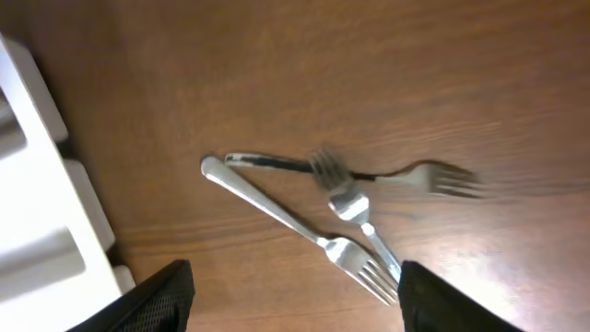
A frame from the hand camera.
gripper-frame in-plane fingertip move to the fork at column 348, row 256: 4.8 centimetres right and 10.7 centimetres down
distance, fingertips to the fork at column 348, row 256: 17.4 centimetres
